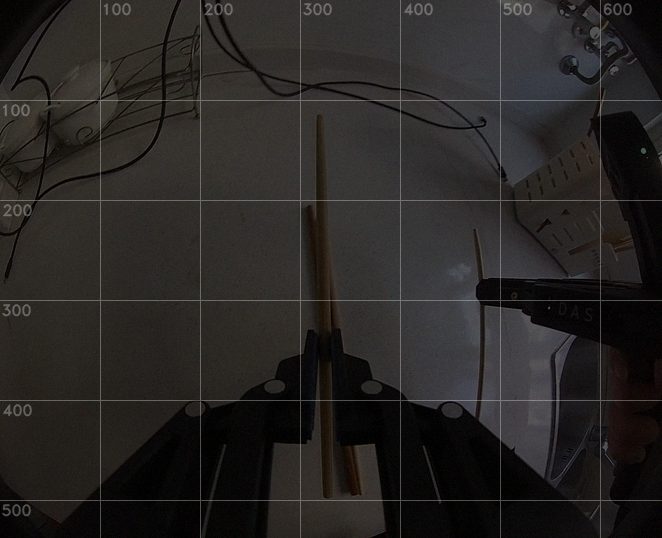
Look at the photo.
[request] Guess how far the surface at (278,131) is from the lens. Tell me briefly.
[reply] The surface at (278,131) sits 23 centimeters from the camera.
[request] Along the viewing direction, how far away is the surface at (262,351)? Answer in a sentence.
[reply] The camera's distance to the surface at (262,351) comes out to 18 centimeters.
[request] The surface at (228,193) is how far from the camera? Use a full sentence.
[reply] From the lens, the surface at (228,193) is about 20 centimeters away.
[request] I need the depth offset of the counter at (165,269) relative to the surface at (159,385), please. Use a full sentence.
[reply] The depth offset of the counter at (165,269) relative to the surface at (159,385) is 2 centimeters.
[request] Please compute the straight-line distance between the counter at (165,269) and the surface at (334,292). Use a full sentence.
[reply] Going straight from the counter at (165,269) to the surface at (334,292) covers 14 centimeters.
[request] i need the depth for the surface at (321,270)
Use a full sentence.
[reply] From the viewpoint of this photo, the surface at (321,270) is 13 centimeters away.
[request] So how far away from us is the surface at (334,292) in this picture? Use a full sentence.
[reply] From the lens, the surface at (334,292) is about 20 centimeters away.
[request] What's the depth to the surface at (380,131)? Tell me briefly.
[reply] The surface at (380,131) sits 26 centimeters from the camera.
